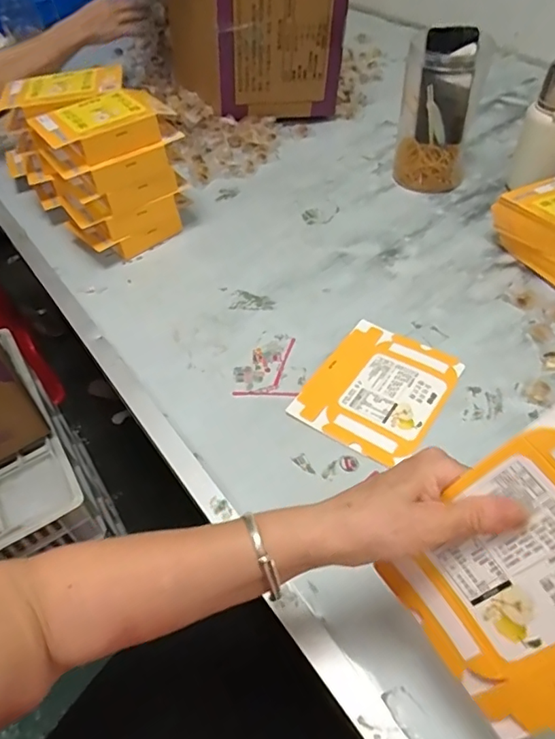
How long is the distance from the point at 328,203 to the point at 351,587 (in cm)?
59.4

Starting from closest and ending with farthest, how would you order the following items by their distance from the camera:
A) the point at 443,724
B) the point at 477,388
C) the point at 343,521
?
the point at 343,521, the point at 443,724, the point at 477,388

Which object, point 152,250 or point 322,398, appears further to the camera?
point 152,250

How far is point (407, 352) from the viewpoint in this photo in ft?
2.024

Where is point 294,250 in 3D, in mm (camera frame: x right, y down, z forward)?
(24, -173, 758)

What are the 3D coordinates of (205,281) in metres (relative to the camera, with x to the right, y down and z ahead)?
(-0.099, -0.122, 0.723)

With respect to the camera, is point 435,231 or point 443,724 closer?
point 443,724

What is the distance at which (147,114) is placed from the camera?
2.208 ft

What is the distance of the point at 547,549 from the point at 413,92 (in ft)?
2.355

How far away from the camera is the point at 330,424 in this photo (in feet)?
1.815

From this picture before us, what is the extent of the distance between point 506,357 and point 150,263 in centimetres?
49.7

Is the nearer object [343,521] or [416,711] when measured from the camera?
[343,521]

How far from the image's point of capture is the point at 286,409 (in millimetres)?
568

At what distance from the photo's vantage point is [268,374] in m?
0.608

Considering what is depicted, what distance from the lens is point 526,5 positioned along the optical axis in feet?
3.768

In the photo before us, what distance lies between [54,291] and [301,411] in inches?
15.94

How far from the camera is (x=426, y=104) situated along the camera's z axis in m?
0.766

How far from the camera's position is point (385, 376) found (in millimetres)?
590

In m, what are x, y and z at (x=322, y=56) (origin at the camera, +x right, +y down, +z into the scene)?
(0.079, -0.553, 0.921)

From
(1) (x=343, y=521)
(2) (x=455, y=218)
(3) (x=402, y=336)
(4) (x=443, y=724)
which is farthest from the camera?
(2) (x=455, y=218)

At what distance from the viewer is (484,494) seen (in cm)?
30.7

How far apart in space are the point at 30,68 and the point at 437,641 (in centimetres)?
99.4

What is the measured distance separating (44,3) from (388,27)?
899 millimetres
